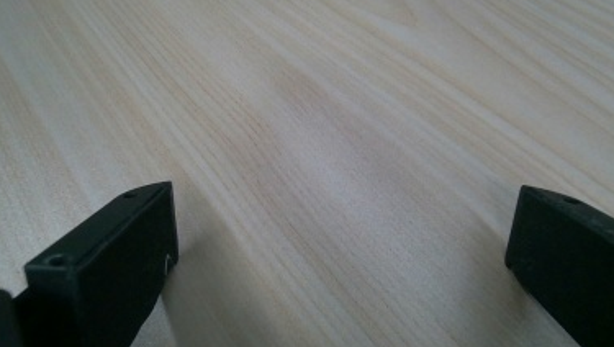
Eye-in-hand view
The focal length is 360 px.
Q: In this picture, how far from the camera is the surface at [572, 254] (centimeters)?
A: 6.8
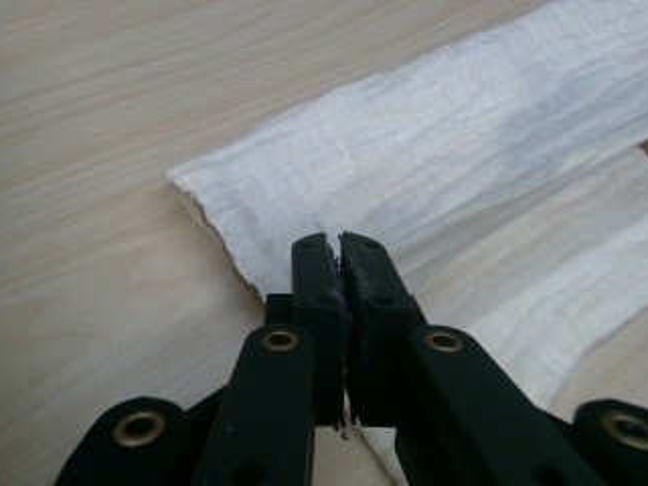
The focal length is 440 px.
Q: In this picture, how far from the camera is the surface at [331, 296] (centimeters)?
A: 8.3
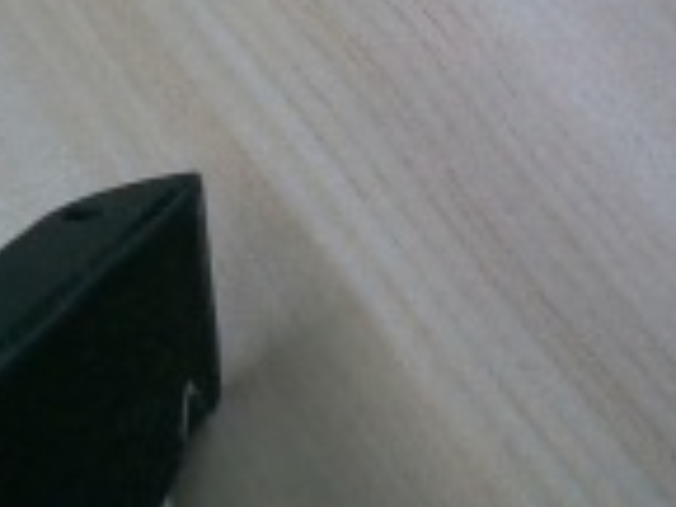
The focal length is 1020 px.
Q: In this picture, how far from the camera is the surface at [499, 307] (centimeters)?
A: 10.2
